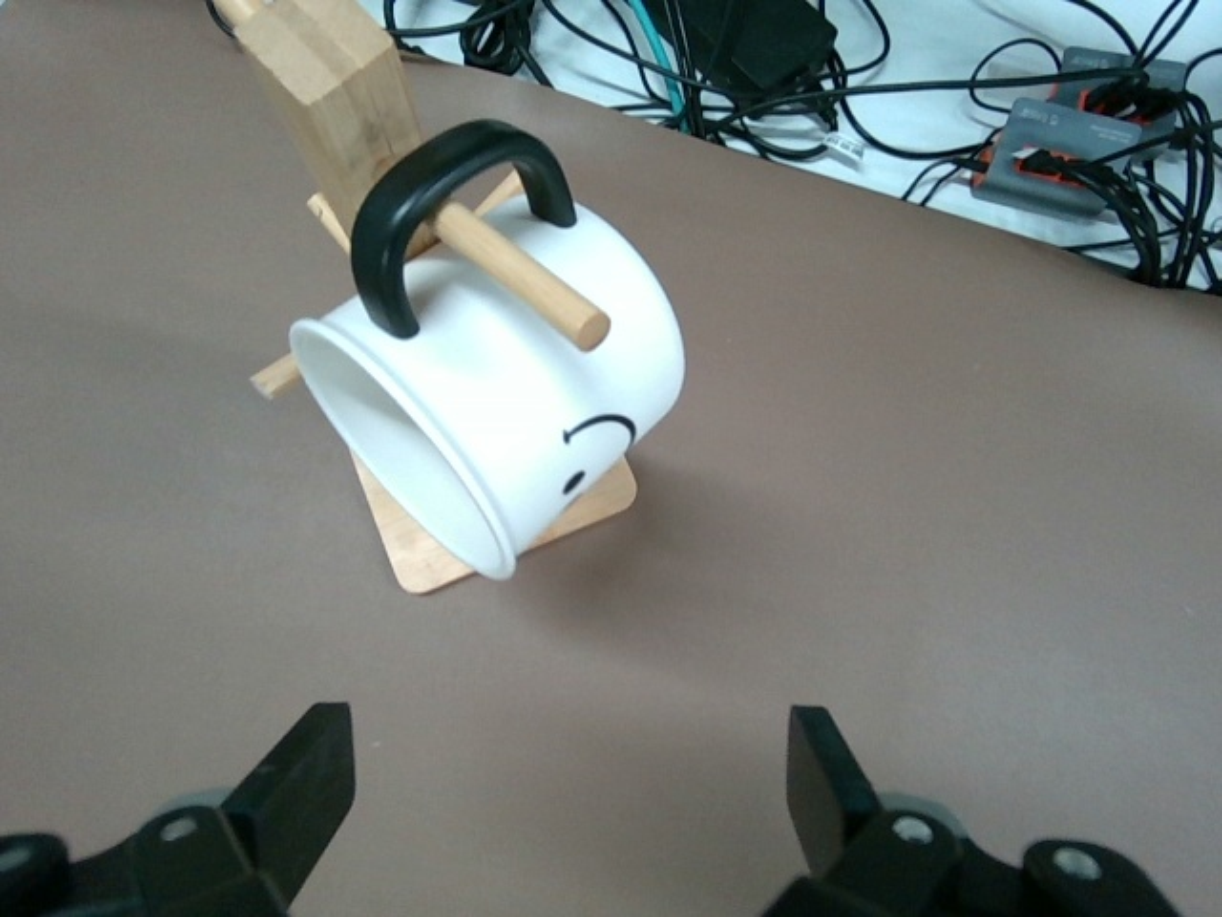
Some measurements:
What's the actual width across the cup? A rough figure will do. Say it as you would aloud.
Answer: Four inches
